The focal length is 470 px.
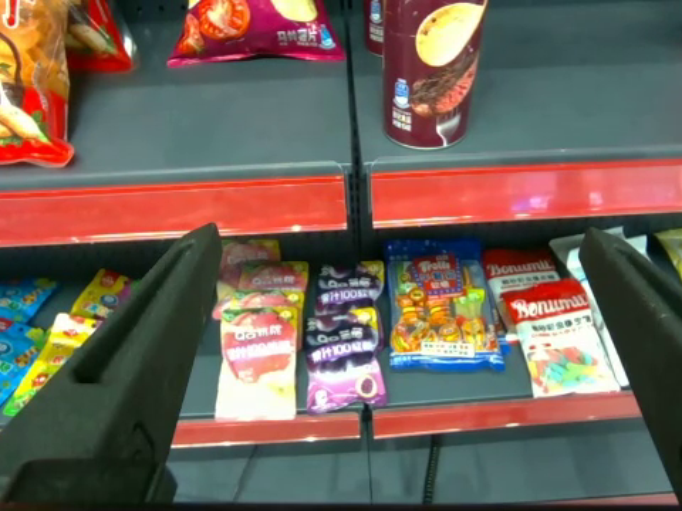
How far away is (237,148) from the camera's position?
0.360m

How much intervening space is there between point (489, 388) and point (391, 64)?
0.484m

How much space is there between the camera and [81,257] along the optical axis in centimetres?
88.1

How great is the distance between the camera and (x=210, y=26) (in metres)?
0.440

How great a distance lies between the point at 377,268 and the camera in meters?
0.763

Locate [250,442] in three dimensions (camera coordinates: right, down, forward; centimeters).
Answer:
(-12.4, 26.2, 65.9)

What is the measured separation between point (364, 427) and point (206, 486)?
0.914 feet

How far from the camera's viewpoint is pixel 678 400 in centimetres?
8.5

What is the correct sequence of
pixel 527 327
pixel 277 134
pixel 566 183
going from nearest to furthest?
1. pixel 566 183
2. pixel 277 134
3. pixel 527 327

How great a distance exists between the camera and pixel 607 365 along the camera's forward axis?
64.1 cm

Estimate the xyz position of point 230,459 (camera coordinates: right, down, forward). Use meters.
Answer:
(-0.165, 0.309, 0.713)

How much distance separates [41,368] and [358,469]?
0.501 m

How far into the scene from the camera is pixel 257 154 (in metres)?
0.353

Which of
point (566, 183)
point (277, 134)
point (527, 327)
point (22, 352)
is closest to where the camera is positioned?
point (566, 183)

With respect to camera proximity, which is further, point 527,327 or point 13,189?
point 527,327

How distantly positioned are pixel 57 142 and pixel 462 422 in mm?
577

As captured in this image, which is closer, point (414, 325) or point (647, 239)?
point (414, 325)

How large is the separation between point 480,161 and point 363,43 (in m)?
0.229

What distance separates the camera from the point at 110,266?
86.8 centimetres

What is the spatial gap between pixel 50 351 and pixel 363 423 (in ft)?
1.611

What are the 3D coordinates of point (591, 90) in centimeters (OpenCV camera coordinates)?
(22.2, -14.6, 40.0)

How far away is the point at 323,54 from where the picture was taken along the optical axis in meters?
0.459

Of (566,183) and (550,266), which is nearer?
(566,183)
